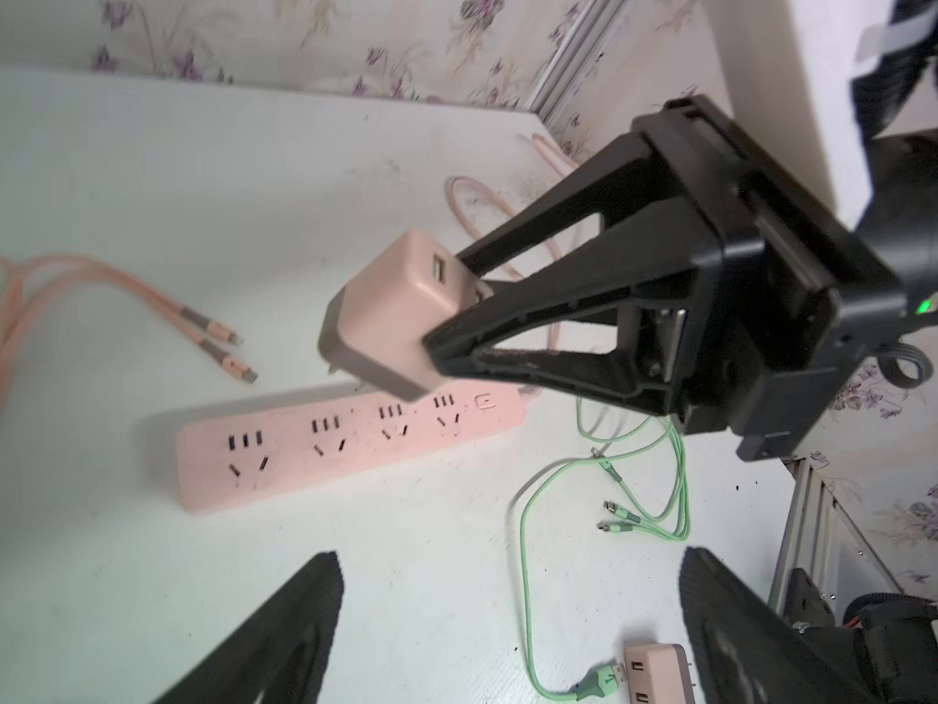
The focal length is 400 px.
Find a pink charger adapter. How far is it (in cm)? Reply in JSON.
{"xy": [417, 284], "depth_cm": 11.4}
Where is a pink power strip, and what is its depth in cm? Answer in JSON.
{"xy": [252, 456], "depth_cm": 22.6}
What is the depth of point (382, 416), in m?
0.278
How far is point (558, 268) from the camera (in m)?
0.109
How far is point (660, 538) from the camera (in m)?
0.403
